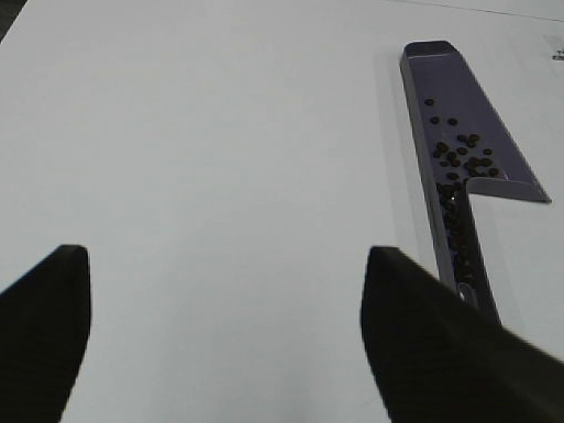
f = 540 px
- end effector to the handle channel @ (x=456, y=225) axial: 0.27 m
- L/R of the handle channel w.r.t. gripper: right
